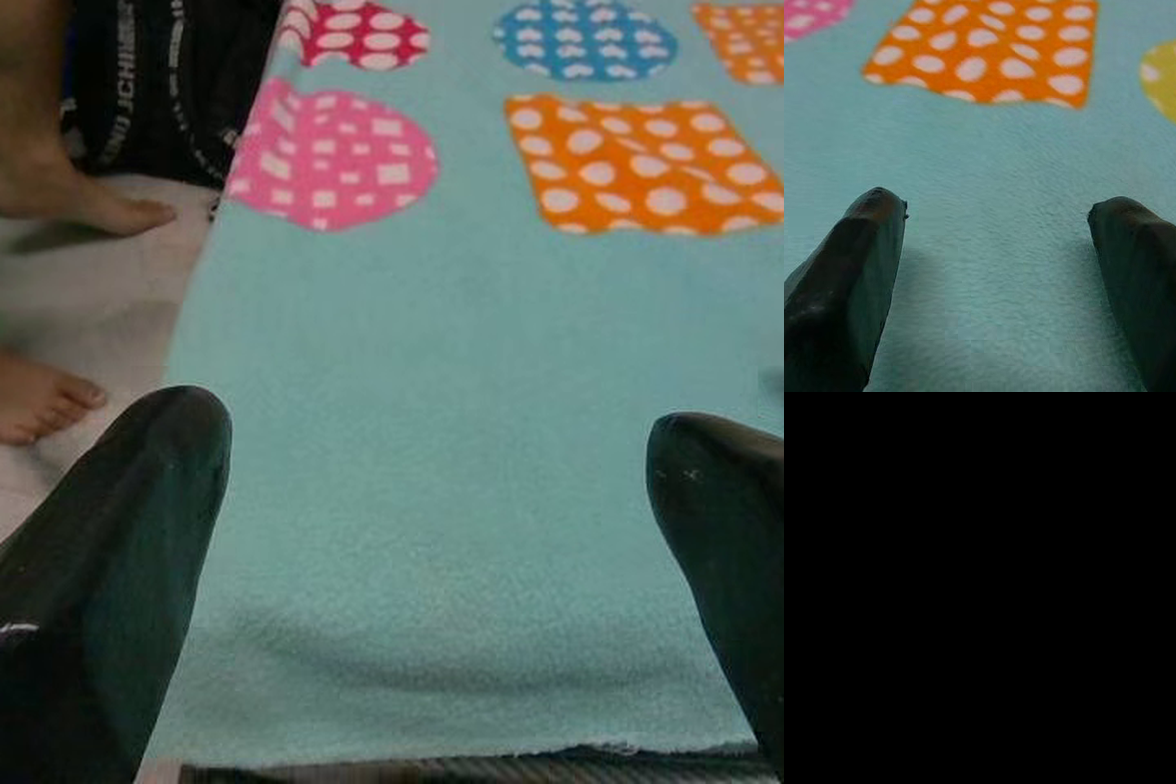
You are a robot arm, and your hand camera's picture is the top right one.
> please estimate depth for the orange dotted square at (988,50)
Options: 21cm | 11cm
21cm
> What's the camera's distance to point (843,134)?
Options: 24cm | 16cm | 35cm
16cm
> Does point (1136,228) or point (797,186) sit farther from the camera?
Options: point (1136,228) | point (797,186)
point (797,186)
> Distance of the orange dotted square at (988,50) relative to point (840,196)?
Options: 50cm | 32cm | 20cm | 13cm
13cm
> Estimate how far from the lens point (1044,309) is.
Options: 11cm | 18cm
11cm
